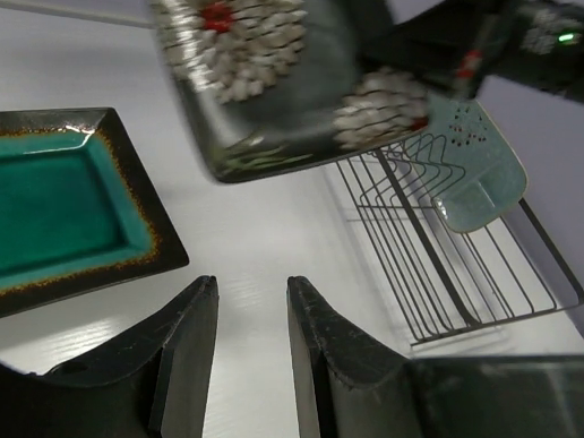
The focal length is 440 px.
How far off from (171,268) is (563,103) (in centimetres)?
72.6

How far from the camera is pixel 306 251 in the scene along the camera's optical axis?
53.9 centimetres

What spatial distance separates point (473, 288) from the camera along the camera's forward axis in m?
0.670

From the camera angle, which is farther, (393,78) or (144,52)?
(144,52)

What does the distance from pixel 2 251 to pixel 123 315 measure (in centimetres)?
11.1

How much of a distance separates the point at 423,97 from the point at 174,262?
0.251 metres

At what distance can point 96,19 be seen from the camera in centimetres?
61.5

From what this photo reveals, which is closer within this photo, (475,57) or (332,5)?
(475,57)

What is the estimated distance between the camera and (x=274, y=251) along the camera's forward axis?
0.514 metres

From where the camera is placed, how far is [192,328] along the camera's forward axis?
10.5cm

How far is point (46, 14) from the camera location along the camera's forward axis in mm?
574

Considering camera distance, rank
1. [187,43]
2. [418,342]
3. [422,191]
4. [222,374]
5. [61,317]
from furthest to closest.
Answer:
[422,191]
[418,342]
[222,374]
[61,317]
[187,43]

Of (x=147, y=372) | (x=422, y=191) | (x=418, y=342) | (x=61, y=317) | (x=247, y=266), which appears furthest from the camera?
(x=422, y=191)

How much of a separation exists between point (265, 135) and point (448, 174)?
42.8cm

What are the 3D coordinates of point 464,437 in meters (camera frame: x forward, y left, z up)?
(0.030, -0.012, -0.015)

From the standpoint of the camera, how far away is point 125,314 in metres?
0.388

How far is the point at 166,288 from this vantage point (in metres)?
0.422

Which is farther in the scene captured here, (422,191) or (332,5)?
(422,191)

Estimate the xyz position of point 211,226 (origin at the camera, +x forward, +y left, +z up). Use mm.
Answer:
(490, 90, -9)

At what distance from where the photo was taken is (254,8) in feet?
1.127

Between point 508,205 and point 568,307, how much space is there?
325 millimetres

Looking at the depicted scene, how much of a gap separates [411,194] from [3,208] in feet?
1.881

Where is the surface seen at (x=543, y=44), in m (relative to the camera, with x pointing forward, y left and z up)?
(0.315, -0.172, 0.119)
